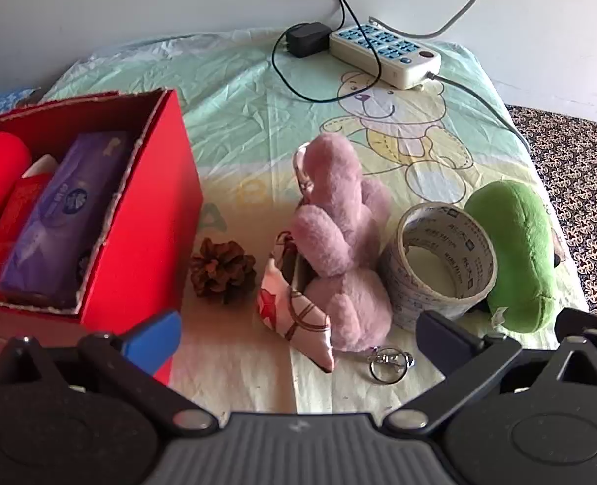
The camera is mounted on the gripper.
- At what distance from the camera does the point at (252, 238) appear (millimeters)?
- 320 millimeters
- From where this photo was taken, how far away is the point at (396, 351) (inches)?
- 10 inches
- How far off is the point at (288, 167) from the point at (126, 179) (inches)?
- 8 inches
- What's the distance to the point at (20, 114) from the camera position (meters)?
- 0.25 meters
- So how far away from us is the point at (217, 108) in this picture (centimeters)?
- 44 centimeters
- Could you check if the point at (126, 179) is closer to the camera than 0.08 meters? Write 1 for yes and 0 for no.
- 0
